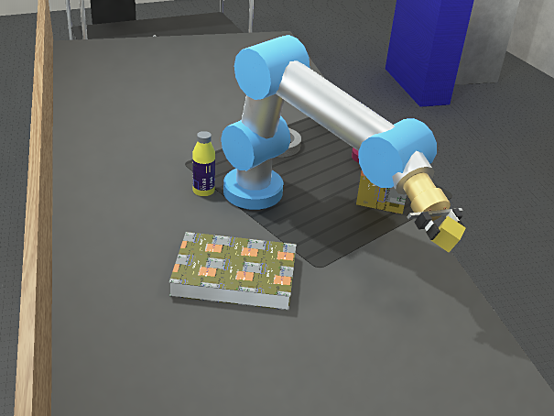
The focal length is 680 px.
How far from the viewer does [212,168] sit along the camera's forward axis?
1.48 meters

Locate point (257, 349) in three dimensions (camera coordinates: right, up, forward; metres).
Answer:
(-0.033, -0.239, 1.162)

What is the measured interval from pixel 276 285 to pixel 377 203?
37.6 cm

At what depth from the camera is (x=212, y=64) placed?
2.08 metres

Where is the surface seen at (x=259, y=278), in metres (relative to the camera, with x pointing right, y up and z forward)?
(-0.032, -0.128, 1.256)

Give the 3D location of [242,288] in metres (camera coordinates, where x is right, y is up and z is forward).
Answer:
(-0.063, -0.144, 1.231)

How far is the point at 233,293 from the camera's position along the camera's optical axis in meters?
1.23

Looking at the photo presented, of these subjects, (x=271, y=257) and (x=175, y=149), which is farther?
(x=175, y=149)

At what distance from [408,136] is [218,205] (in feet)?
1.51

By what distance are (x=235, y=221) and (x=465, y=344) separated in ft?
1.73

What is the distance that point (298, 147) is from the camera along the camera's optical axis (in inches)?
66.13

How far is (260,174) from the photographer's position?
1.46 m

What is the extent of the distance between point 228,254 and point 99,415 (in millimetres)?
392

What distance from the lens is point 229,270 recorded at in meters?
1.27

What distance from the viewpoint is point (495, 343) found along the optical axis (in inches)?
47.70

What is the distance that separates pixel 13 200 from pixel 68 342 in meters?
1.71

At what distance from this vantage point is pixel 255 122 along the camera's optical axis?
4.511 ft

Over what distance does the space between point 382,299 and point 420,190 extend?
0.22m

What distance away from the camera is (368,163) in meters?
1.27
